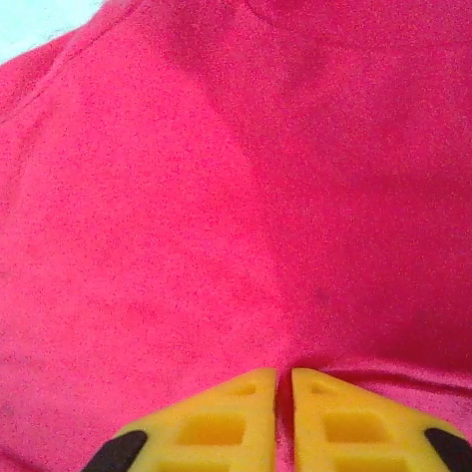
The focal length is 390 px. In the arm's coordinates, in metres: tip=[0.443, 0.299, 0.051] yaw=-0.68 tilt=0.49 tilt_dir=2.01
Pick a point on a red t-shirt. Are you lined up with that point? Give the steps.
Red t-shirt: pixel (217, 190)
Where the gripper would land: (320, 340)
Error right in the picture: about -0.036 m
Error up in the picture: about 0.043 m
Picture right, in the arm's axes = (cos(yaw), sin(yaw)) = (cos(-0.68), sin(-0.68)) = (0.778, -0.629)
Picture up, in the arm's axes = (-sin(yaw), cos(yaw)) = (0.629, 0.778)
Move = error right * picture right + error up * picture up = -0.036 * (0.778, -0.629) + 0.043 * (0.629, 0.778) = (-0.001, 0.056) m
Target = tip + move = (0.443, 0.299) + (-0.001, 0.056) = (0.442, 0.355) m
Length of the move = sqrt((-0.001)^2 + 0.056^2) = 0.056 m
Lined up (within 0.02 m)? 0.056 >= 0.02, so no
